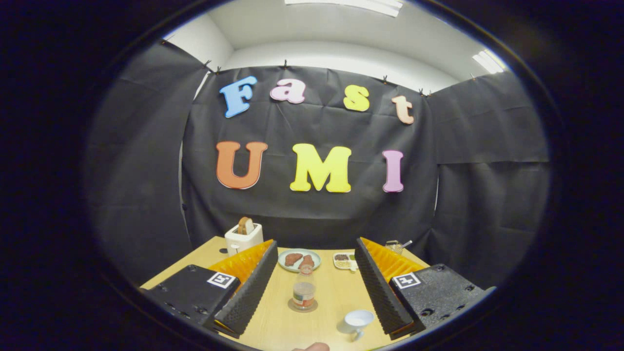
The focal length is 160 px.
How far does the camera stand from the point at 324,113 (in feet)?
2.851

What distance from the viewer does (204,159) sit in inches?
28.90

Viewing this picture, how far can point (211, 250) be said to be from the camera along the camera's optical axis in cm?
59.1

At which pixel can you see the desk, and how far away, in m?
(331,292), 0.396 m

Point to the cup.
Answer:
(358,320)

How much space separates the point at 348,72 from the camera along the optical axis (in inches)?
34.82

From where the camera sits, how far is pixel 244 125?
2.616 feet

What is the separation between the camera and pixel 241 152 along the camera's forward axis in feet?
2.598

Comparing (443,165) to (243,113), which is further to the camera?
(443,165)

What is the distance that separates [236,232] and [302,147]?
1.946 feet

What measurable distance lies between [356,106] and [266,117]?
568mm

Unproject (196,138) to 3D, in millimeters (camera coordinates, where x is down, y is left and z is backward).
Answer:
(-287, 693, -704)

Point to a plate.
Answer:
(299,259)

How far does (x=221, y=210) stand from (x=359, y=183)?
0.791 metres

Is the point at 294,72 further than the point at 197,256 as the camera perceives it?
Yes

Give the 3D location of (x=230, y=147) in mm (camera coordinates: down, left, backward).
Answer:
(-219, 477, -781)

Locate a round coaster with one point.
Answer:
(312,307)

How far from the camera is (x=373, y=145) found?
91.1cm

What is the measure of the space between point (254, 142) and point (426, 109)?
1337mm

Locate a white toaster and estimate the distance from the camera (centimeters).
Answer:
[243, 237], 51.7 centimeters

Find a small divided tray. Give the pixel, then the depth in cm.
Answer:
(345,261), 62.0 cm

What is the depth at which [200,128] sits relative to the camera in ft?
2.338
